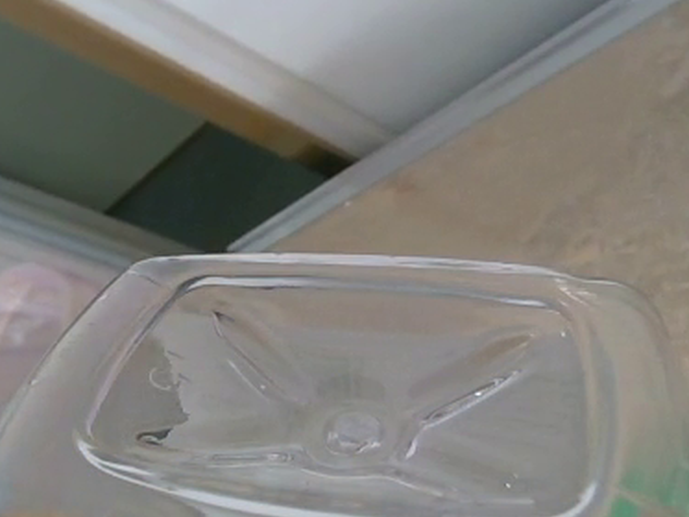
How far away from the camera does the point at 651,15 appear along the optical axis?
0.52m

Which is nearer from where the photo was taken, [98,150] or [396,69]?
[396,69]

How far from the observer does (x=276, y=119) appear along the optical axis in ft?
2.63

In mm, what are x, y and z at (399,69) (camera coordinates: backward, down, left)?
(-718, -185, -54)

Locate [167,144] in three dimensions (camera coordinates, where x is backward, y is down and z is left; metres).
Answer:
(-2.964, -0.459, 0.718)

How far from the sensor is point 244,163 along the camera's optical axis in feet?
8.88

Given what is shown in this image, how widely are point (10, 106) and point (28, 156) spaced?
12.93 inches

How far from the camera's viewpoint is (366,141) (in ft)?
2.73

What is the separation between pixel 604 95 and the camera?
0.53 metres

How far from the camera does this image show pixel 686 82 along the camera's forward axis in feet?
1.56

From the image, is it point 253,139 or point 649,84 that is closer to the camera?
point 649,84

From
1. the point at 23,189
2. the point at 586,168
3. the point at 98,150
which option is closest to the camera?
the point at 586,168

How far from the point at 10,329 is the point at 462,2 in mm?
452

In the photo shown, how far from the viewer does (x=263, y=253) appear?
0.85 metres

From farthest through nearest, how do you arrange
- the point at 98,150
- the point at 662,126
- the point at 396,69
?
the point at 98,150 → the point at 396,69 → the point at 662,126

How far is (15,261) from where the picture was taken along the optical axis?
0.81 metres

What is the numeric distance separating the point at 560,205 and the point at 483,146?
0.11 m

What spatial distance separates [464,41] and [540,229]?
233mm

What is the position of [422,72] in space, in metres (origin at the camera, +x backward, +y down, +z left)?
(-0.721, -0.182, -0.076)

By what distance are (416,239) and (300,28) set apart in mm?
225

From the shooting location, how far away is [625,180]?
48.8 cm

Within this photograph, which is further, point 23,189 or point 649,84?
point 23,189

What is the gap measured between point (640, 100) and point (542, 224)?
107 millimetres
